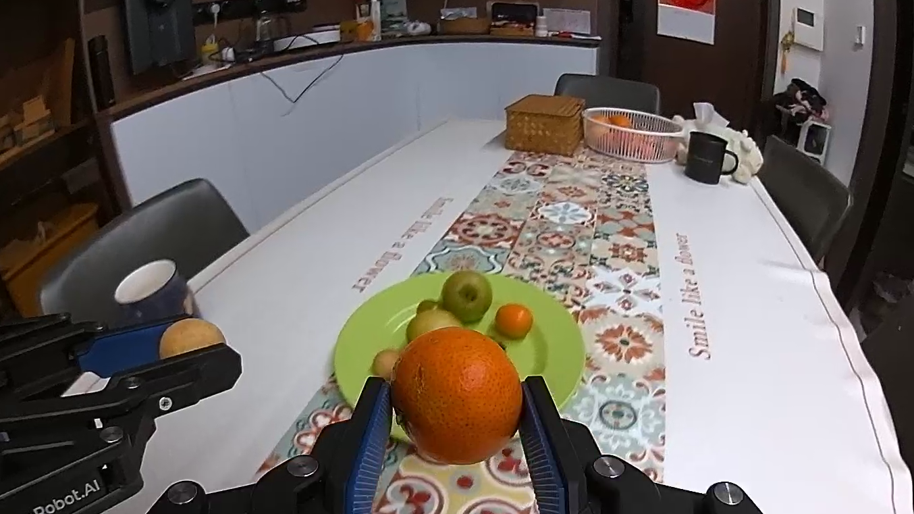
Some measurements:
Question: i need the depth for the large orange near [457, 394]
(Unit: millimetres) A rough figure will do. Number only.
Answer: 97

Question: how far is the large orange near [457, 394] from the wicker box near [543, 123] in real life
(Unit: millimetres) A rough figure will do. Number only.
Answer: 852

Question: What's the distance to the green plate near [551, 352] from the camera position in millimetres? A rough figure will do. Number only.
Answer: 354

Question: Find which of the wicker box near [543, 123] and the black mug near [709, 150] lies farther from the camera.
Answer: wicker box

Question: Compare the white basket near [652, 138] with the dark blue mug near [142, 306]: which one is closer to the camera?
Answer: dark blue mug

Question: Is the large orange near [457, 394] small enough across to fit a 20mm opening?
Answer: Nope

